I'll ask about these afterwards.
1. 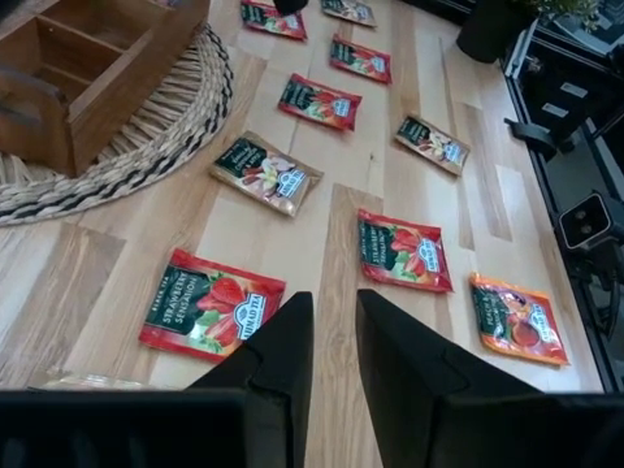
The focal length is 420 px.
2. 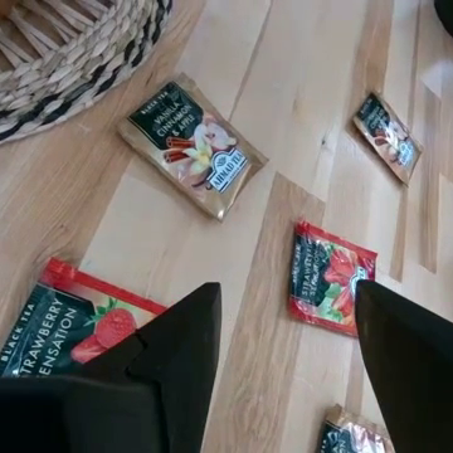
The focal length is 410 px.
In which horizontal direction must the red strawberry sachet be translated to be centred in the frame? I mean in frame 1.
right
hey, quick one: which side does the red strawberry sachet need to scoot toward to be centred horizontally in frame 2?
left
